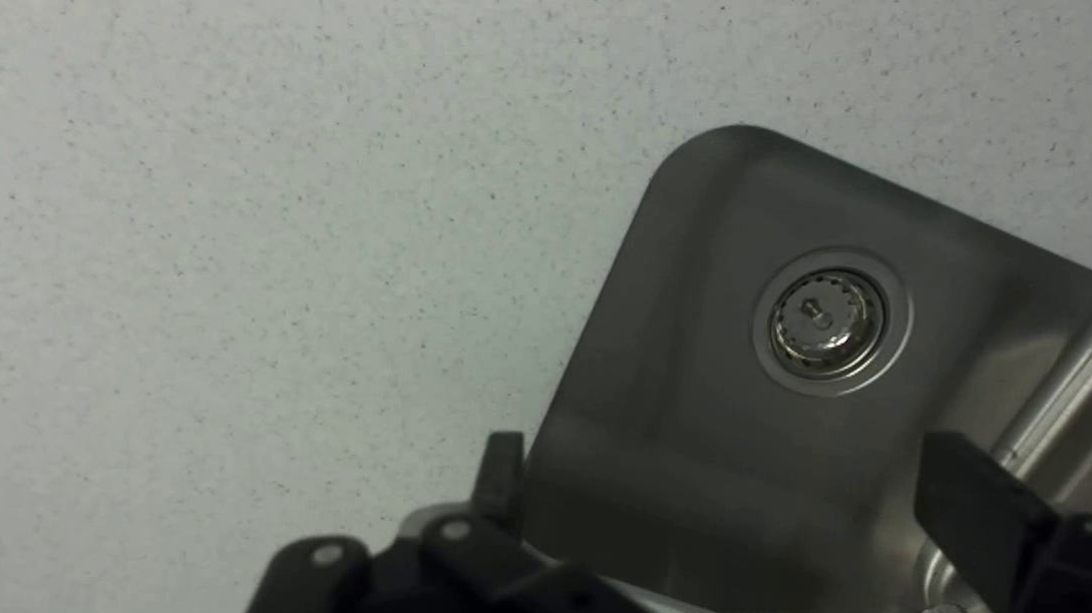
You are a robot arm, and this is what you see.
Question: Please report the distance between the lens and the drain located at (x=827, y=312). Give it in inches. Roughly is fine. Return JSON.
Answer: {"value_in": 21}

Question: I'm curious how wide the drain located at (x=827, y=312) is. Give it in inches. Roughly is fine. Return JSON.
Answer: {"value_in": 3}

